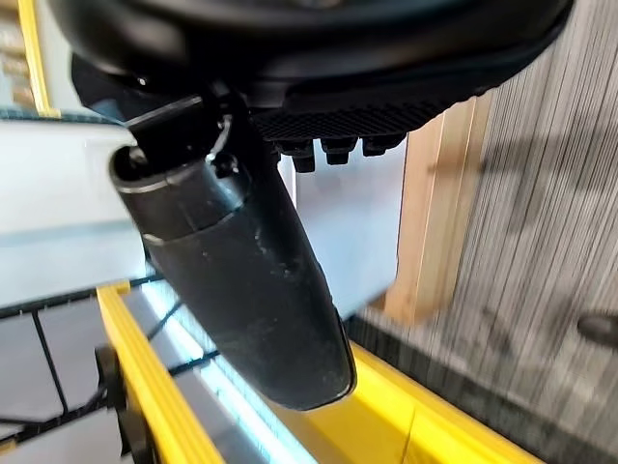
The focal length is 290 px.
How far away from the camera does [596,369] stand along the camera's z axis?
528mm

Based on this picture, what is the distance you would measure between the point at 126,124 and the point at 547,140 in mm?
694

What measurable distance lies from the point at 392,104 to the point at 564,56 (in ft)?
2.226

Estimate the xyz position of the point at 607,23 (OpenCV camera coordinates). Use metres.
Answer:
(0.480, -0.350, 0.448)

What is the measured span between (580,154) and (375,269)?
406mm

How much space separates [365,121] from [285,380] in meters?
0.075

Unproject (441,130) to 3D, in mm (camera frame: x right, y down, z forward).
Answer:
(245, -204, 537)

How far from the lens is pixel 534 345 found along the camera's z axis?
0.598 metres

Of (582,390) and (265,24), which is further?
(582,390)

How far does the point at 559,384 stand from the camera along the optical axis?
0.573 meters

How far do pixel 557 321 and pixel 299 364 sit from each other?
692 millimetres

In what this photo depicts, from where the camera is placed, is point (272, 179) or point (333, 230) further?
point (333, 230)

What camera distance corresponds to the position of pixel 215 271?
6.7cm

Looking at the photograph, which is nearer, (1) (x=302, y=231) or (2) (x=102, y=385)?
(1) (x=302, y=231)

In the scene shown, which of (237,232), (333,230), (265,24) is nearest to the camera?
(265,24)

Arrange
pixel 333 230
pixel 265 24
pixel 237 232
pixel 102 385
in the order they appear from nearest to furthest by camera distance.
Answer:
pixel 265 24, pixel 237 232, pixel 333 230, pixel 102 385

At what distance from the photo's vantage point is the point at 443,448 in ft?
1.818

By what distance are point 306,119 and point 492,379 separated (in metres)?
0.807

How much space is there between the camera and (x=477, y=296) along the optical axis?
66.5cm

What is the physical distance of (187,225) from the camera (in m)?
0.060

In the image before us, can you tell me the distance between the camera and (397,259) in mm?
611

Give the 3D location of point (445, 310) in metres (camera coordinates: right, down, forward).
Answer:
(0.341, 0.170, 0.726)

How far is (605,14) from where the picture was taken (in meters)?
0.447
